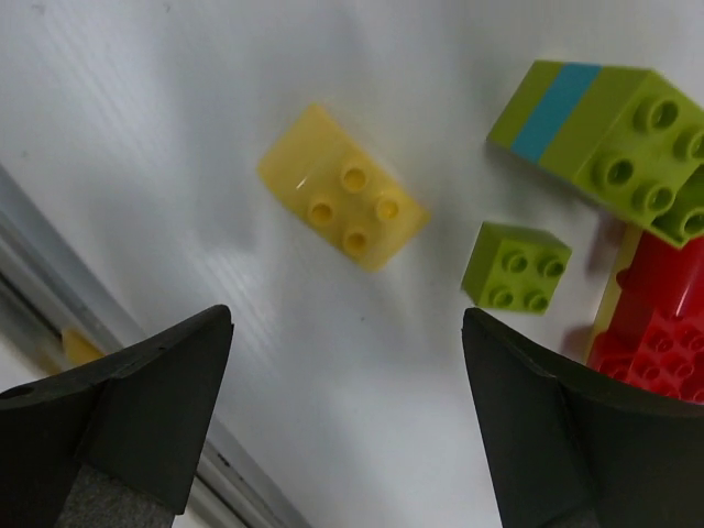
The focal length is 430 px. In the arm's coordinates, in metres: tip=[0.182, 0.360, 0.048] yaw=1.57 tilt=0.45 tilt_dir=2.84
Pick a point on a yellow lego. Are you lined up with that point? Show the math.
Yellow lego: pixel (343, 204)
Where the gripper would land: (337, 271)
Gap right in the picture ≈ 0.002 m
Gap up in the picture ≈ 0.036 m
Picture right, in the arm's axes = (cos(yaw), sin(yaw)) = (cos(1.57), sin(1.57)) = (0.001, 1.000)
Picture up, in the arm's axes = (-sin(yaw), cos(yaw)) = (-1.000, 0.001)
Move = gap right × picture right + gap up × picture up = 0.002 × (0.001, 1.000) + 0.036 × (-1.000, 0.001) = (-0.036, 0.002) m
Goal = tip + move = (0.182, 0.360) + (-0.036, 0.002) = (0.146, 0.362) m
Length of the move = √((-0.036)² + 0.002²) = 0.036 m
Lined up (within 0.02 m)? 0.036 ≥ 0.02, so no
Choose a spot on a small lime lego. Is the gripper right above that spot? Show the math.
Small lime lego: pixel (518, 266)
Where the gripper would land: (337, 271)
Gap right in the picture ≈ 0.071 m
Gap up in the picture ≈ 0.006 m
Picture right, in the arm's axes = (cos(yaw), sin(yaw)) = (cos(1.57), sin(1.57)) = (0.001, 1.000)
Picture up, in the arm's axes = (-sin(yaw), cos(yaw)) = (-1.000, 0.001)
Move = gap right × picture right + gap up × picture up = 0.071 × (0.001, 1.000) + 0.006 × (-1.000, 0.001) = (-0.006, 0.071) m
Goal = tip + move = (0.182, 0.360) + (-0.006, 0.071) = (0.176, 0.431) m
Length of the move = √((-0.006)² + 0.071²) = 0.071 m
Lined up (within 0.02 m)? 0.071 ≥ 0.02, so no
